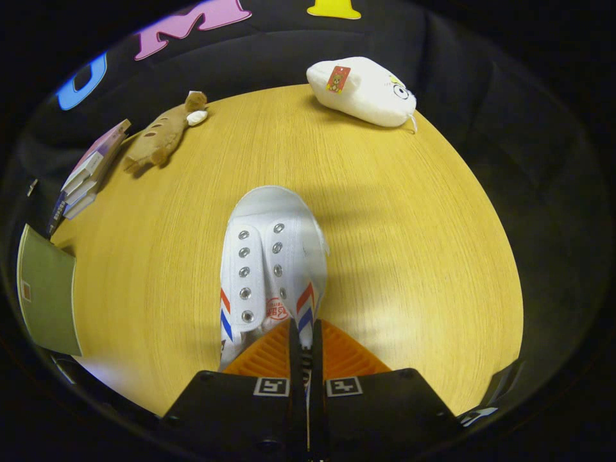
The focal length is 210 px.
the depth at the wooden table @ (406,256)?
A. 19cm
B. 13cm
A. 19cm
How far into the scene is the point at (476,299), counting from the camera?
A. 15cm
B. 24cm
A. 15cm
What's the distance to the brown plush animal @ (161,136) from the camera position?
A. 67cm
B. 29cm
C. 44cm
B. 29cm
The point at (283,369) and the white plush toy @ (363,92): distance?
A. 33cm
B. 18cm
A. 33cm
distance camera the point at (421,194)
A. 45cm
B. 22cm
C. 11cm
B. 22cm
